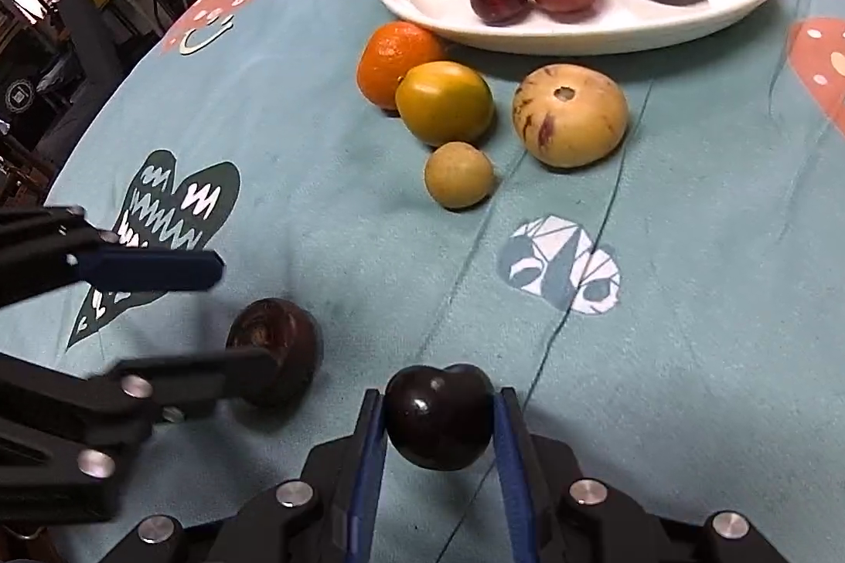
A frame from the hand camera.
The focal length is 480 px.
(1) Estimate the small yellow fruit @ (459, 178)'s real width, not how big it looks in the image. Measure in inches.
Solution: around 1.0 in
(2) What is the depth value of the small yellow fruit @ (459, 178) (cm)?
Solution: around 17.5 cm
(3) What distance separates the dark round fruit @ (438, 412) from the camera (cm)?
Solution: around 11.4 cm
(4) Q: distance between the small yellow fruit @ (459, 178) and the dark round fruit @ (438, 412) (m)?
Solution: around 0.094 m
